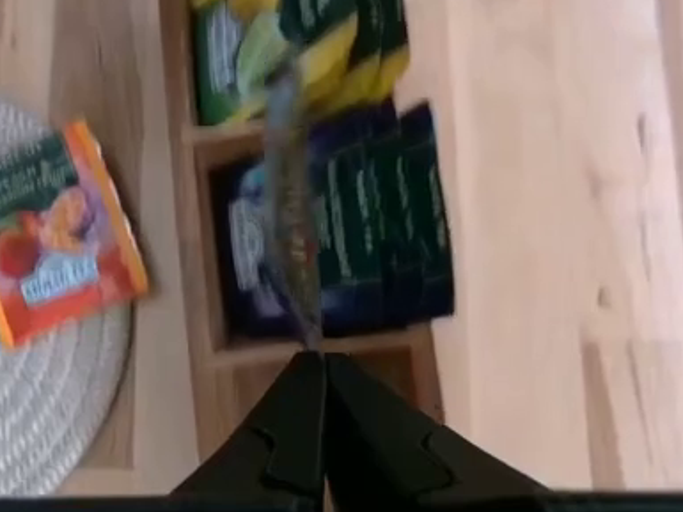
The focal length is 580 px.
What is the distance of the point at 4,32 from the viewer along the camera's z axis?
0.825ft

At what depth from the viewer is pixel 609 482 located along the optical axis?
0.227 metres

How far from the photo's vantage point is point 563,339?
0.776 ft

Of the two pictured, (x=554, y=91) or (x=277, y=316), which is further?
(x=554, y=91)

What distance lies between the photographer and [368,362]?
0.600ft

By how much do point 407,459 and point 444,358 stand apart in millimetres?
172

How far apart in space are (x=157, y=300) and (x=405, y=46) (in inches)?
5.33

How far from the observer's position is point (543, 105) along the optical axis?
255 mm

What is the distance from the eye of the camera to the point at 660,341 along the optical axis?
0.238 m

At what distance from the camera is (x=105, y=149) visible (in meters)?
0.244

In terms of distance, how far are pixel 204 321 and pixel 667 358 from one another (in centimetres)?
17.9

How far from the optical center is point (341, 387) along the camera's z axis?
0.087 meters

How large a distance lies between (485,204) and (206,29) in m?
0.131

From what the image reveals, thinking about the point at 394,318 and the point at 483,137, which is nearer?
the point at 394,318

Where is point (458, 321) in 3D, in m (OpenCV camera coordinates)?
(0.046, 0.026, 0.236)

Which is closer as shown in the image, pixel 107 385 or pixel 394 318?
pixel 394 318

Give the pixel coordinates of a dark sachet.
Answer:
[293, 222]

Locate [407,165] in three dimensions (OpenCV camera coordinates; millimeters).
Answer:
(19, -27, 179)
